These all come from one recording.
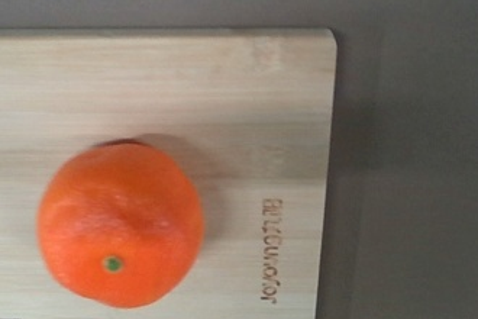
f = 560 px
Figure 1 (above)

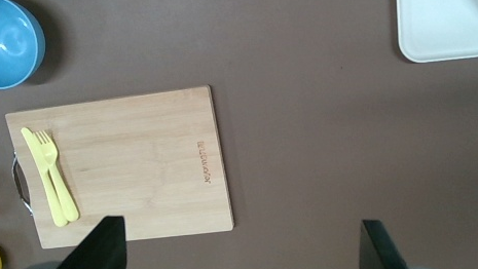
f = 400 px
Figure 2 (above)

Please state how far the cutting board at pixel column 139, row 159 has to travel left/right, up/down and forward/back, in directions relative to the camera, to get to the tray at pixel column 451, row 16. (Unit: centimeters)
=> right: 46.7, up: 21.7 and back: 5.2
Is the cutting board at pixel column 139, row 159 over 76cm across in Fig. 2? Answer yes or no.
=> No.
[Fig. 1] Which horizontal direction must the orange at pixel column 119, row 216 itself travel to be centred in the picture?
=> right
